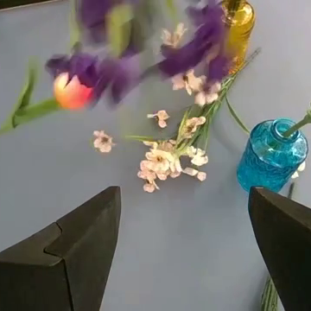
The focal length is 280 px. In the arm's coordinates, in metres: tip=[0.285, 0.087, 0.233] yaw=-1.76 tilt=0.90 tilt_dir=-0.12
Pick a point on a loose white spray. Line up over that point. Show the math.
Loose white spray: pixel (171, 155)
Going straight down, the gripper lands at: (195, 280)
Gap right in the picture ~ -0.024 m
Gap up in the picture ~ 0.144 m
Picture right, in the arm's axes = (cos(yaw), sin(yaw)) = (cos(-1.76), sin(-1.76)) = (-0.188, -0.982)
Picture up, in the arm's axes = (-sin(yaw), cos(yaw)) = (0.982, -0.188)
Move = gap right * picture right + gap up * picture up = -0.024 * (-0.188, -0.982) + 0.144 * (0.982, -0.188) = (0.146, -0.004) m
Target = tip + move = (0.285, 0.087) + (0.146, -0.004) = (0.431, 0.083) m
Distance to move = sqrt(0.146**2 + (-0.004)**2) = 0.146 m
Already lined up (within 0.02 m)? 0.146 >= 0.02, so no
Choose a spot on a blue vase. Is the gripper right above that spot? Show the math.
Blue vase: pixel (271, 155)
Going straight down, the gripper lands at: (195, 280)
Gap right in the picture ~ 0.086 m
Gap up in the picture ~ 0.110 m
Picture right, in the arm's axes = (cos(yaw), sin(yaw)) = (cos(-1.76), sin(-1.76)) = (-0.188, -0.982)
Picture up, in the arm's axes = (-sin(yaw), cos(yaw)) = (0.982, -0.188)
Move = gap right * picture right + gap up * picture up = 0.086 * (-0.188, -0.982) + 0.110 * (0.982, -0.188) = (0.092, -0.105) m
Target = tip + move = (0.285, 0.087) + (0.092, -0.105) = (0.377, -0.018) m
Distance to move = sqrt(0.092**2 + (-0.105)**2) = 0.140 m
Lined up (within 0.02 m)? 0.140 >= 0.02, so no
